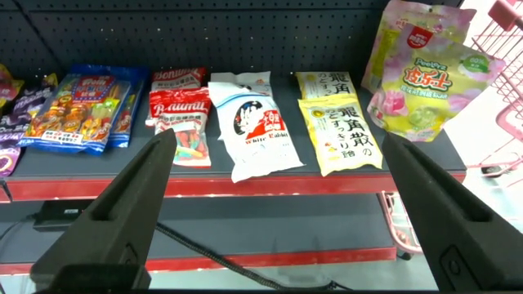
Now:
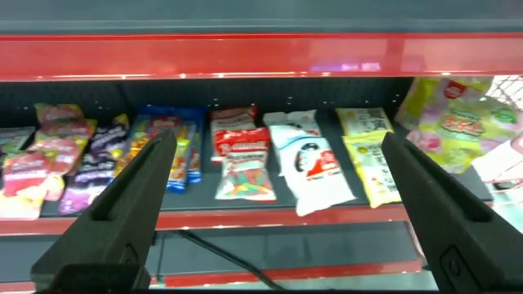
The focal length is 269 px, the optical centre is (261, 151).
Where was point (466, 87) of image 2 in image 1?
[432, 34]
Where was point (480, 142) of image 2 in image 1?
[448, 99]
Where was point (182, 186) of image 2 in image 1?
[102, 148]
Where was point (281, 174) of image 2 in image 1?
[220, 137]
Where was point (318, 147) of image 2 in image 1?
[261, 106]
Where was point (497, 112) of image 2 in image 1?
[466, 60]
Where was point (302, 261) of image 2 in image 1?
[263, 246]
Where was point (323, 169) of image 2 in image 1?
[265, 130]
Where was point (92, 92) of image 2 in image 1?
[13, 47]
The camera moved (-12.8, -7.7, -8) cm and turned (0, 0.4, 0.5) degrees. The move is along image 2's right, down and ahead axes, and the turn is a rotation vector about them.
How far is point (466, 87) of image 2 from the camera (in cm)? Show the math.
In image 1: (432, 34)
Lens distortion: small
Without the rotation = (432, 34) rotated by (0, -0.4, -0.5) degrees = (428, 33)
Shift in y = 33 − 87 = -54 px
Pixels from centre = 33 − 151 = -118 px
Depth = (focal length × move down − pixels from centre × move ahead) / shift = (269 × (-7.7) − (-118) × (-8)) / (-54) = (-2071.3 − 944) / (-54) = -3015.3 / (-54) = 55.8 cm
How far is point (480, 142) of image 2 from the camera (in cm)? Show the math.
In image 1: (448, 99)
Lens distortion: small
Without the rotation = (448, 99) rotated by (0, -0.4, -0.5) degrees = (445, 98)
Shift in y = 98 − 142 = -44 px
Pixels from centre = 98 − 151 = -53 px
Depth = (focal length × move down − pixels from centre × move ahead) / shift = (269 × (-7.7) − (-53) × (-8)) / (-44) = (-2071.3 − 424) / (-44) = -2495.3 / (-44) = 56.7 cm
